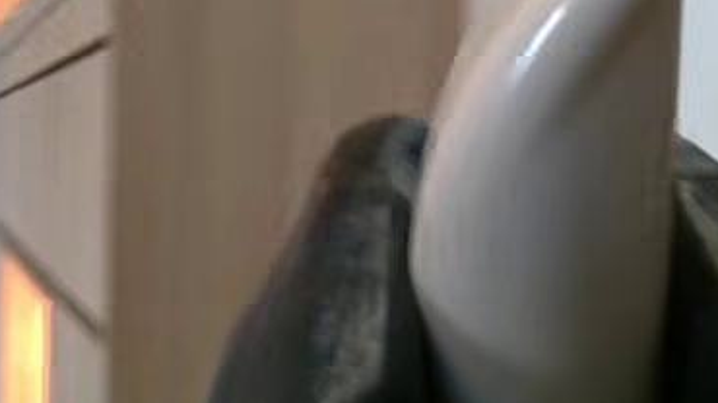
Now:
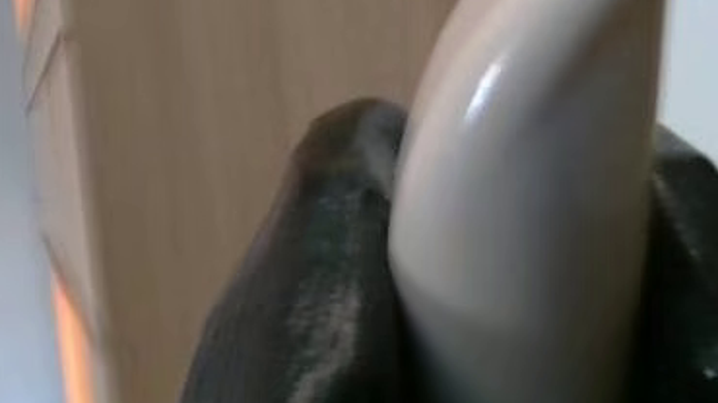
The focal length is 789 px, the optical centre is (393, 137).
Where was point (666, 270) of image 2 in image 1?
on the gripper
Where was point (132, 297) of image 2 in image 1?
[129, 288]
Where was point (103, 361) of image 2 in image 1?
[98, 342]
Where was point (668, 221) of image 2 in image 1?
on the gripper
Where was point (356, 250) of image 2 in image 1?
on the gripper
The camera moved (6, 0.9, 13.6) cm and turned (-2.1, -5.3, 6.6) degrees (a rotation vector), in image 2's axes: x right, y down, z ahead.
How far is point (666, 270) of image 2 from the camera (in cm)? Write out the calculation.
Same point in image 1: it moves with the camera, so can't triangulate
Depth by eye ≈ 6.2 cm
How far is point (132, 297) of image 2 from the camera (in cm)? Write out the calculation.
Same point in image 1: (129, 288)
Lens distortion: small
Without the rotation = (129, 288) rotated by (2.1, 5.3, -6.6) degrees = (226, 279)
Shift in x = 226 - 132 = 94 px
Pixels from centre = 226 - 393 = -167 px
Depth = (focal length · move right - pixels from centre · move ahead) / shift = (789 · 6 - (-167) · 13.6) / 94 = (4734 - (-2271.2)) / 94 = 7005.2 / 94 = 74.5 cm
